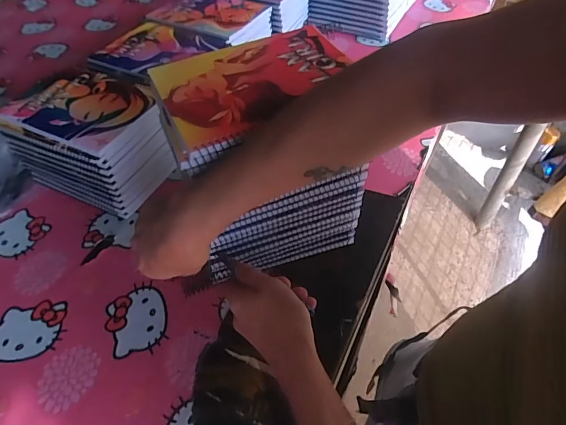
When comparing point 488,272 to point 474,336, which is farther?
point 488,272

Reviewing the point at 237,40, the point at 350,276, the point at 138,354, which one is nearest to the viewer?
the point at 138,354

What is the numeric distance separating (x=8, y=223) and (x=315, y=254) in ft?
1.509

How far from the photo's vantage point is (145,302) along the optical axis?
0.512 meters

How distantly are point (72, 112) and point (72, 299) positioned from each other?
26.4 centimetres

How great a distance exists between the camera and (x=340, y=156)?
0.963 ft

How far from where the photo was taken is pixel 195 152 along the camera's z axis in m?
0.328

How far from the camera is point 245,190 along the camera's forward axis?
30.6 centimetres

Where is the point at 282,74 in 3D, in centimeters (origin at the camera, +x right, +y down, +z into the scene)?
(0.0, -14.1, 40.1)

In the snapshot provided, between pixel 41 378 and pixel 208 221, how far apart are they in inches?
12.24

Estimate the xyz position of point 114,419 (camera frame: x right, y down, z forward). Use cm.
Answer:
(-17.7, 21.7, 42.9)

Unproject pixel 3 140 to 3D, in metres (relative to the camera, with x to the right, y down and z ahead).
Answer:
(-0.417, -0.108, 0.600)

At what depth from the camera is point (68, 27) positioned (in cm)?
98.0

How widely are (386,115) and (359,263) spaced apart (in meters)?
0.298

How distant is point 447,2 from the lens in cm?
106.7

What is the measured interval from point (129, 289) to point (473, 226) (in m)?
1.527

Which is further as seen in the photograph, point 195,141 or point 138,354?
point 138,354

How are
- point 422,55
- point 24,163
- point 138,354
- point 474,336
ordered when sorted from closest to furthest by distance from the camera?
point 422,55 < point 474,336 < point 138,354 < point 24,163

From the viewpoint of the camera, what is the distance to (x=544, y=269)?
0.756 feet

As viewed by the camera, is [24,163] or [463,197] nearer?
[24,163]

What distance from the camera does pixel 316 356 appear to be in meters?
0.354

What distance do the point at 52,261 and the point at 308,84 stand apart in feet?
1.415

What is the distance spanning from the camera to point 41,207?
62.3cm
